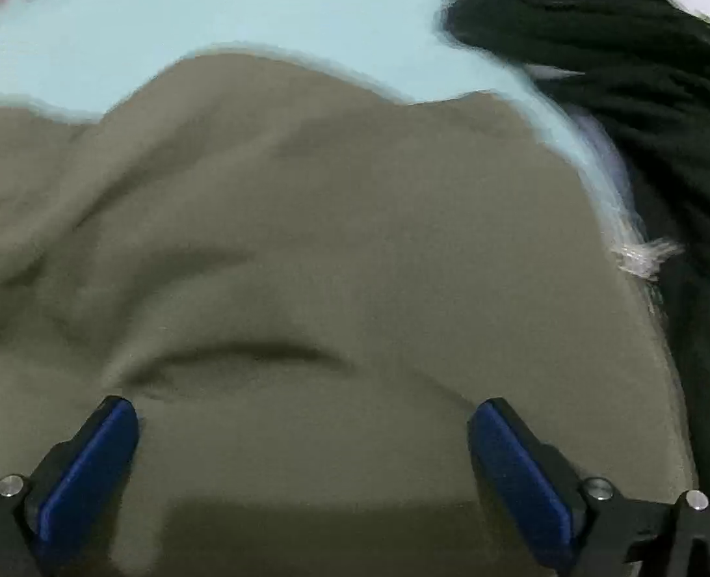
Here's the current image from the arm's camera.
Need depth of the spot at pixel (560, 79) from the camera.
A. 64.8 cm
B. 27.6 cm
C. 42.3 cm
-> B
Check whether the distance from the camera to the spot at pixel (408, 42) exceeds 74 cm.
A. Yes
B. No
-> B
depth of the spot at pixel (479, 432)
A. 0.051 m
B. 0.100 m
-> B
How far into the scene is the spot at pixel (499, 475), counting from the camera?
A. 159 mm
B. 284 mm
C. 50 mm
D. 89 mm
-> D
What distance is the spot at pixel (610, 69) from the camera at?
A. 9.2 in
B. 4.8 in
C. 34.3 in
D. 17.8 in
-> A
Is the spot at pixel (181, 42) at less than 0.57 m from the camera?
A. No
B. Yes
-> B
